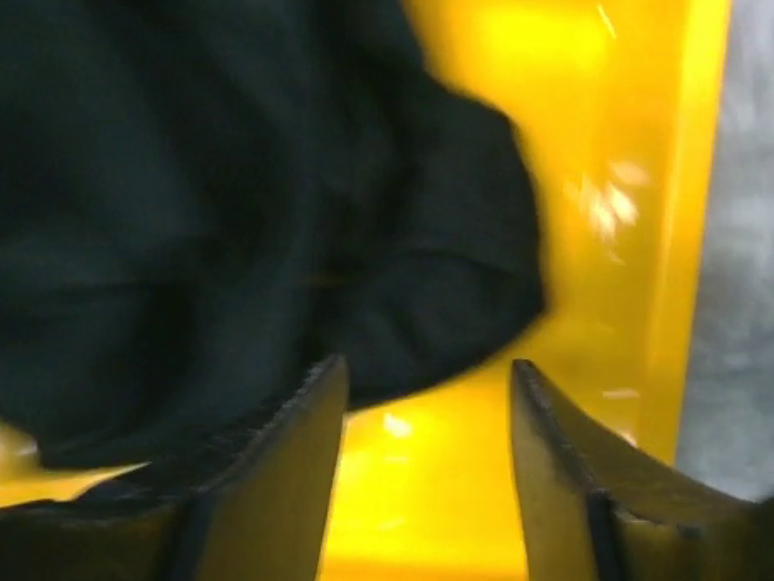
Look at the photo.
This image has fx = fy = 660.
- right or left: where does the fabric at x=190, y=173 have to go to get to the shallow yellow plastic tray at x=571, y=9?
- right
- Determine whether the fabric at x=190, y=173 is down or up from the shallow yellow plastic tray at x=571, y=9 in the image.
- down
